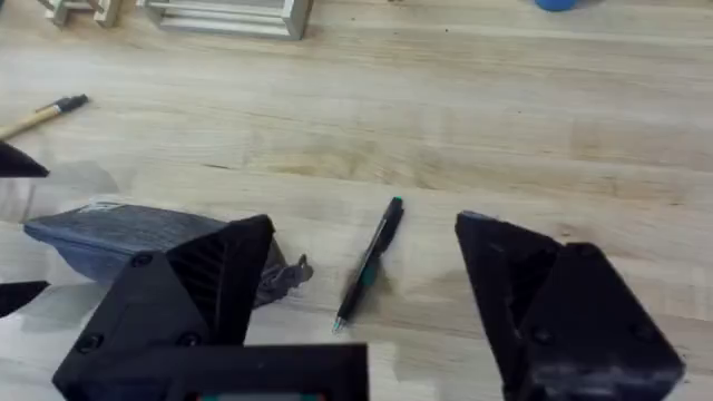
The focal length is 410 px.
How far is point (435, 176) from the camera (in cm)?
41.3
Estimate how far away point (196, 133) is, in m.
0.457
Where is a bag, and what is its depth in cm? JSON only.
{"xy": [123, 233], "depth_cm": 35.3}
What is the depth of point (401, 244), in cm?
40.0
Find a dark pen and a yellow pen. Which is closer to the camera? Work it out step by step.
Dark pen: at (370, 262), depth ≈ 39.4 cm
Yellow pen: at (45, 113), depth ≈ 47.7 cm
Compare the depths: 39.4 < 47.7
Closer: dark pen
